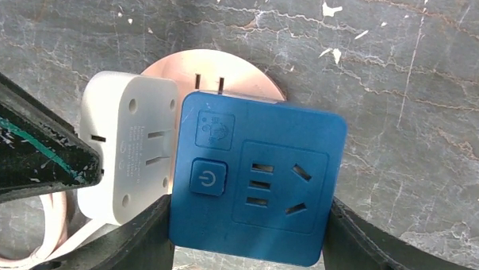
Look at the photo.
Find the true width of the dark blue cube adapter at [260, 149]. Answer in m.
That'd be about 0.058m.
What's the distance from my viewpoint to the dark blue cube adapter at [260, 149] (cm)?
The camera is 12.2cm from the dark blue cube adapter at [260, 149].
